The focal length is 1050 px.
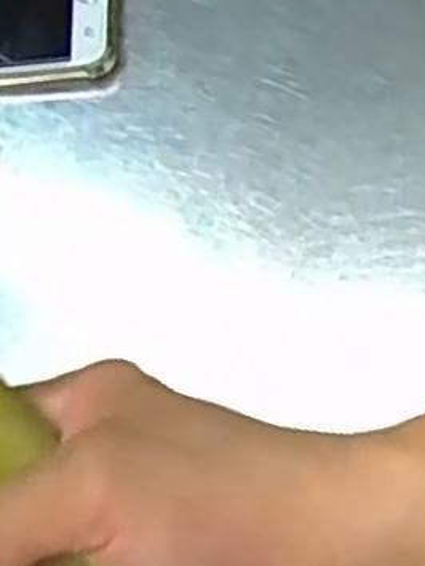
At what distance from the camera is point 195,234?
401 millimetres

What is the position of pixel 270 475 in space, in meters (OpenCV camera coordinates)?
(0.015, 0.049, 0.280)

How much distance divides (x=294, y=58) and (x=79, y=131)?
8.9 cm

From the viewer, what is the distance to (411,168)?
1.281ft

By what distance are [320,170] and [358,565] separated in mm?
162

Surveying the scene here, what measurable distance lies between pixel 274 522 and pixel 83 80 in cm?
20.6

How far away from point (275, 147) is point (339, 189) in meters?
0.030

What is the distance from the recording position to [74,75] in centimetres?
41.3

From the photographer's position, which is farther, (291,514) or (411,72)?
(411,72)

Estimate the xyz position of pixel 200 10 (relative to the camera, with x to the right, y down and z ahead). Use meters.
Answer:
(-0.006, -0.110, 0.420)

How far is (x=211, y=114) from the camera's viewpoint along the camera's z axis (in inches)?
16.08

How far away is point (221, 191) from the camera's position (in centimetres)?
40.3

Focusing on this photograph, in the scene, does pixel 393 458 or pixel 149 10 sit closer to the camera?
pixel 393 458

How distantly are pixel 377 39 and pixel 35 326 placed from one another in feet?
0.560

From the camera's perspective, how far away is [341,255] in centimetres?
38.9

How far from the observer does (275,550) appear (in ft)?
0.910

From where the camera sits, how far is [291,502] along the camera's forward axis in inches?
10.95

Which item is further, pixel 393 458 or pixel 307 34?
pixel 307 34

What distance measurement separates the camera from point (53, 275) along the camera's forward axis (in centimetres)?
40.2

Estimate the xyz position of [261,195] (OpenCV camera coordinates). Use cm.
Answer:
(1.8, -3.3, 39.9)

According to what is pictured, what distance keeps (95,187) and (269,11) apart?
0.100 meters
